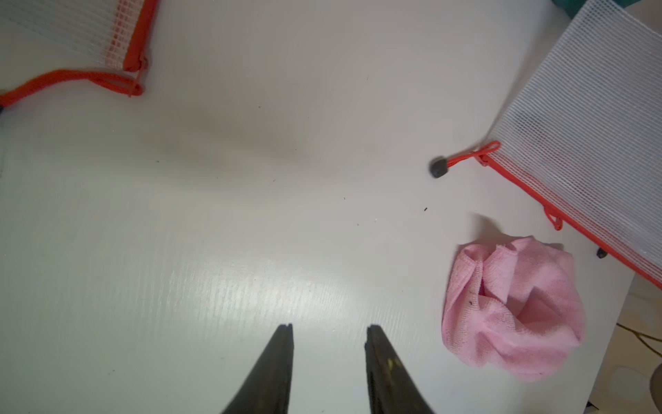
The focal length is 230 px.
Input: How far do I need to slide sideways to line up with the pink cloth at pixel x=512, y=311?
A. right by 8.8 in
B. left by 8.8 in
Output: A
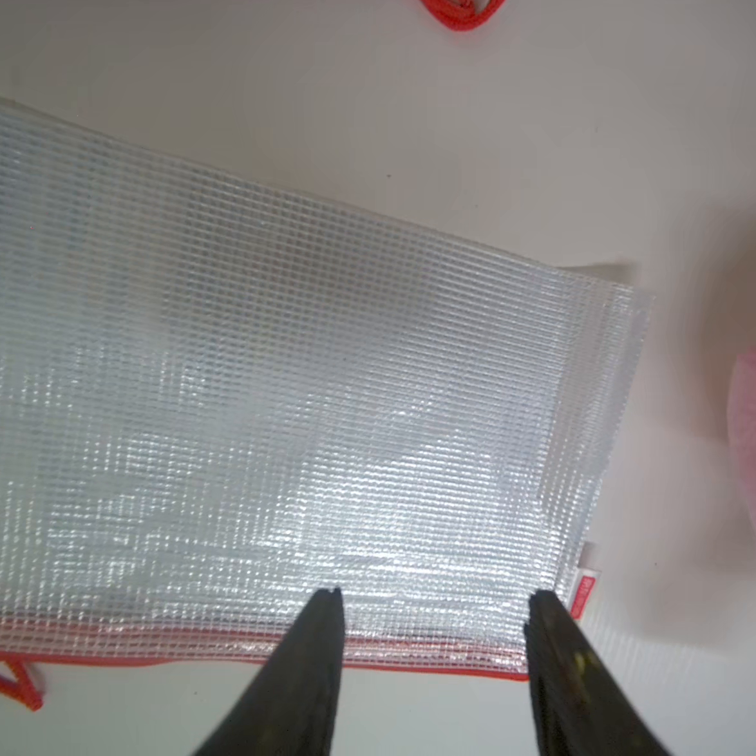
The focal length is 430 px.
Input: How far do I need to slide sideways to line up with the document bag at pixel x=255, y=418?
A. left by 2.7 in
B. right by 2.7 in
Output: A
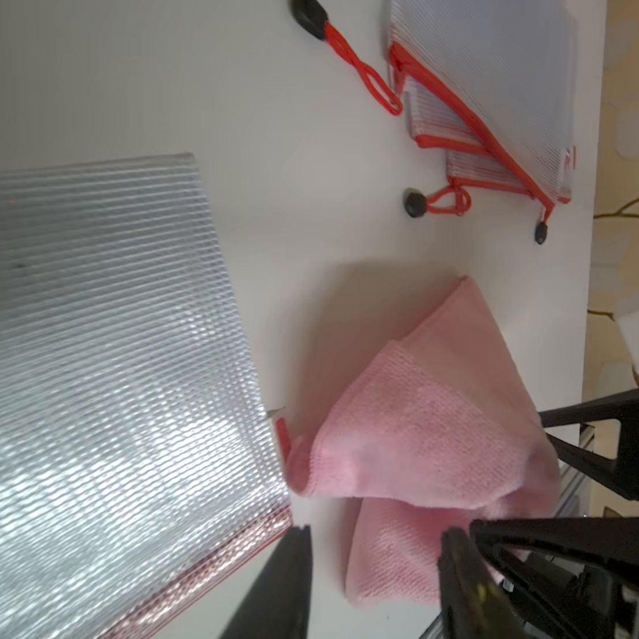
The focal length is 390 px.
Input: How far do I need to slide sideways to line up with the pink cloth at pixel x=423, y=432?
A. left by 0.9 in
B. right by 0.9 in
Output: B
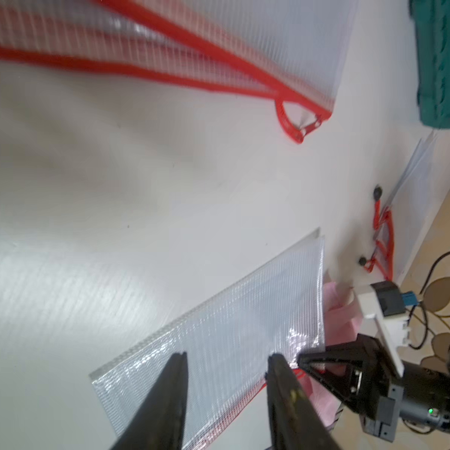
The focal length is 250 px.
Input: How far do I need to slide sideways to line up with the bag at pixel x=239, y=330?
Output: Right by 0.4 in.
